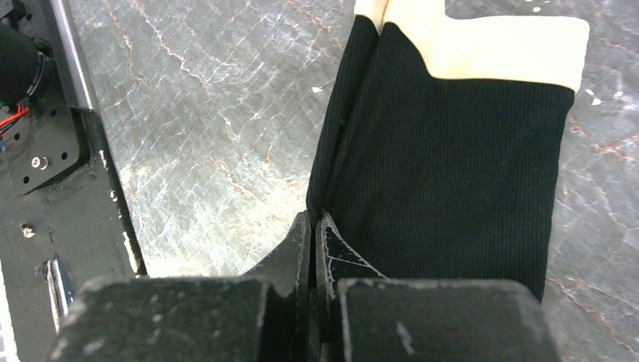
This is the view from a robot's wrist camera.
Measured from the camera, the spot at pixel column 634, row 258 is 15 cm away.
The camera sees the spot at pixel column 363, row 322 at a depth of 3 cm.
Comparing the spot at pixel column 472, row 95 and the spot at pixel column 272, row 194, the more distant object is the spot at pixel column 272, row 194.
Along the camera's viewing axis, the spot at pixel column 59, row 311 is 23 cm out.
